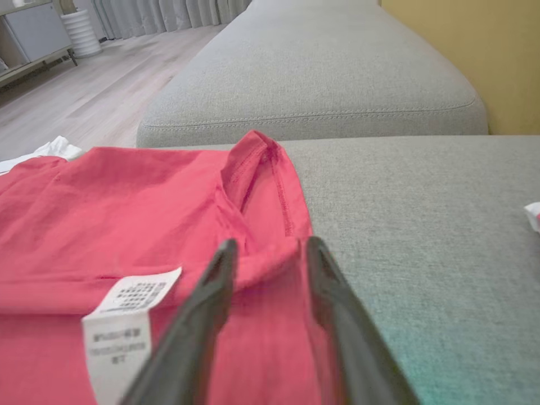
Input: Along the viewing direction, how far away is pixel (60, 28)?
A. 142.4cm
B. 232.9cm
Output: B.
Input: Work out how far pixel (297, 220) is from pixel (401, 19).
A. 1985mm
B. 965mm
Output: B.
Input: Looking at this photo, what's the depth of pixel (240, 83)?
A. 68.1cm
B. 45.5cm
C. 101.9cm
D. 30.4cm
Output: B.
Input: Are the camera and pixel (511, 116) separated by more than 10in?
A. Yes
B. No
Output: A.
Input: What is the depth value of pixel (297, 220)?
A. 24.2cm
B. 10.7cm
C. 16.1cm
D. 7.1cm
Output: C.
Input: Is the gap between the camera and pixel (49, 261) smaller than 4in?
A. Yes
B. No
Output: B.
